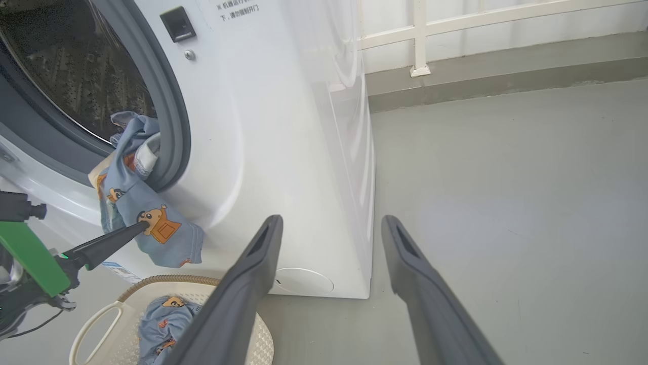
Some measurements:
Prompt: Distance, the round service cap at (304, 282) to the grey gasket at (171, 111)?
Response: 310 millimetres.

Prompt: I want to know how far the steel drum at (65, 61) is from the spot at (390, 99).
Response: 860 millimetres.

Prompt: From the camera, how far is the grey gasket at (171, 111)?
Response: 241 millimetres.

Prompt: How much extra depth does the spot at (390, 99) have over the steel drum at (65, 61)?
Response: 466 millimetres.

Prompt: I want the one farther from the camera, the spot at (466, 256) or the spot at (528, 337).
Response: The spot at (466, 256).

